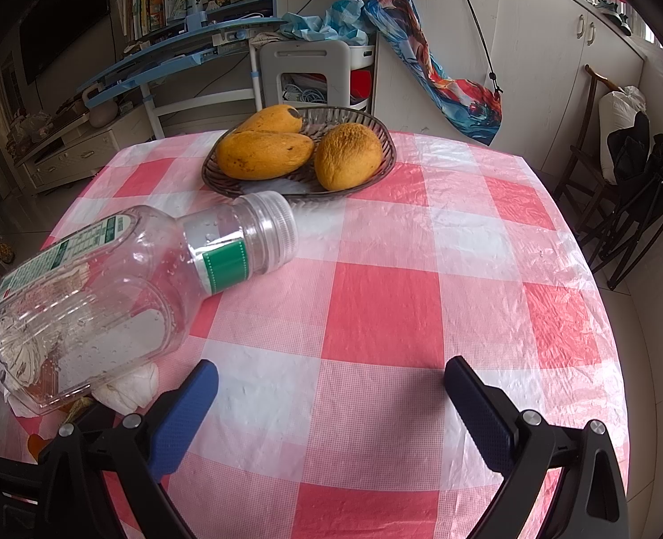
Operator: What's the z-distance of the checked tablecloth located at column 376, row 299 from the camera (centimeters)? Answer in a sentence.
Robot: Relative to the camera, the checked tablecloth located at column 376, row 299 sits at a depth of 11.6cm.
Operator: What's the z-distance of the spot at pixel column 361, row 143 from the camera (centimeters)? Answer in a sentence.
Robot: Relative to the camera, the spot at pixel column 361, row 143 sits at a depth of 16.1cm.
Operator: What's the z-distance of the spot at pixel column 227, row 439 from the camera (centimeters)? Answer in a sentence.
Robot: Relative to the camera, the spot at pixel column 227, row 439 sits at a depth of 7.9cm.
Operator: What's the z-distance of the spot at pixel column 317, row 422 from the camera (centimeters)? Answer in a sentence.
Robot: Relative to the camera, the spot at pixel column 317, row 422 sits at a depth of 8.5cm.
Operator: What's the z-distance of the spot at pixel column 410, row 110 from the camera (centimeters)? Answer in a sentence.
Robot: Relative to the camera, the spot at pixel column 410, row 110 sits at a depth of 87.7cm.
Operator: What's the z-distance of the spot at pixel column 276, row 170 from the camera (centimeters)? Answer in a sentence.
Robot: Relative to the camera, the spot at pixel column 276, row 170 sits at a depth of 16.9cm.
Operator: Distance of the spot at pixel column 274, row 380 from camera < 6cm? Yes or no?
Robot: No.
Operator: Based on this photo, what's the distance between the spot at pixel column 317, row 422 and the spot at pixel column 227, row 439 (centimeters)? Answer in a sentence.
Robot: The spot at pixel column 317, row 422 and the spot at pixel column 227, row 439 are 3.4cm apart.
